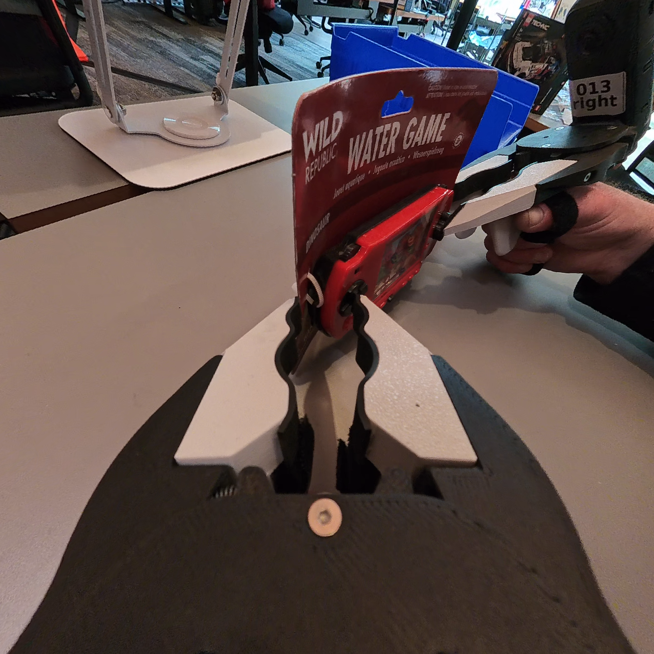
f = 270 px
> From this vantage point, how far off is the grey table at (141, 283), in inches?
Maybe 8.0 in.
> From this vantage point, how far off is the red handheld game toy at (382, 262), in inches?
Maybe 6.1 in.
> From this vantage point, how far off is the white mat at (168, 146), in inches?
Maybe 12.0 in.
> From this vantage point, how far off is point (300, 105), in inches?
Maybe 3.2 in.
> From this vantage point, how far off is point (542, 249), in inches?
Maybe 10.1 in.
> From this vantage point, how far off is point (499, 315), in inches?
Maybe 10.5 in.
